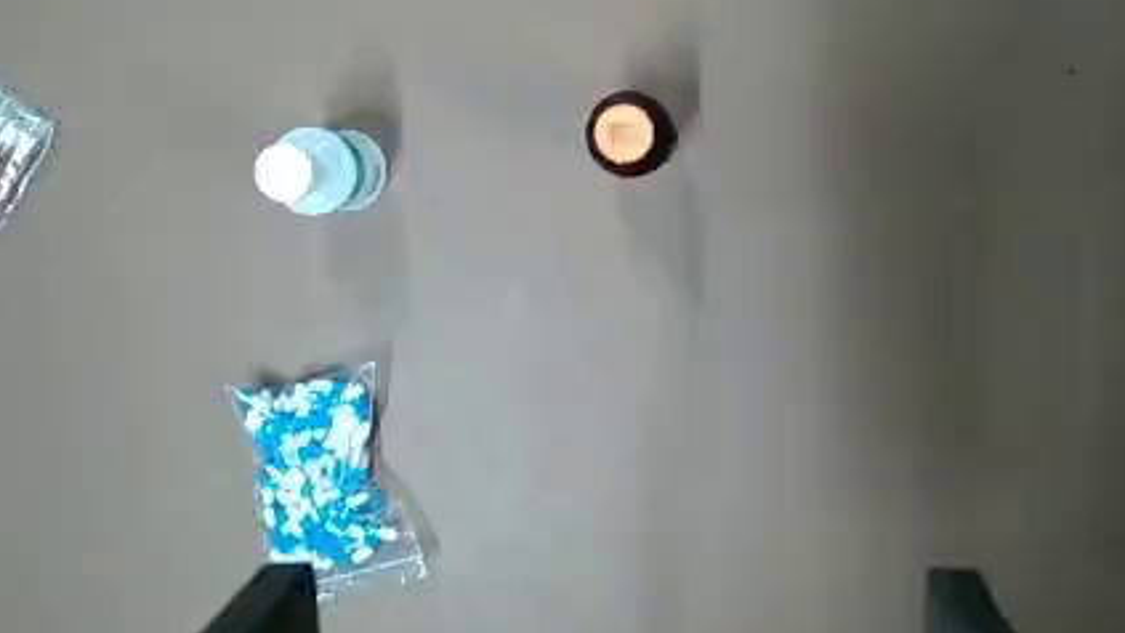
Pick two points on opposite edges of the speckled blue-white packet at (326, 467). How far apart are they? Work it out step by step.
Physical size ≈ 12.7 cm
Edges: (306, 380), (352, 580)
Apparent size = √((352 − 306)² + (580 − 380)²) = 205 px
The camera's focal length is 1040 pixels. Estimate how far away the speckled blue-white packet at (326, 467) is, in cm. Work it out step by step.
Distance from the camera = focal length × physical size / apparent size = 1040 × 12.7 / 205 = 64.4 cm
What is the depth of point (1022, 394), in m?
0.61
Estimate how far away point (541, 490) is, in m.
0.62
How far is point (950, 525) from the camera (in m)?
0.62
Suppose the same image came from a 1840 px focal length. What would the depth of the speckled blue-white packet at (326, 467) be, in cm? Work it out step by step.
Distance from the camera = focal length × physical size / apparent size = 1840 × 12.7 / 205 = 114.0 cm
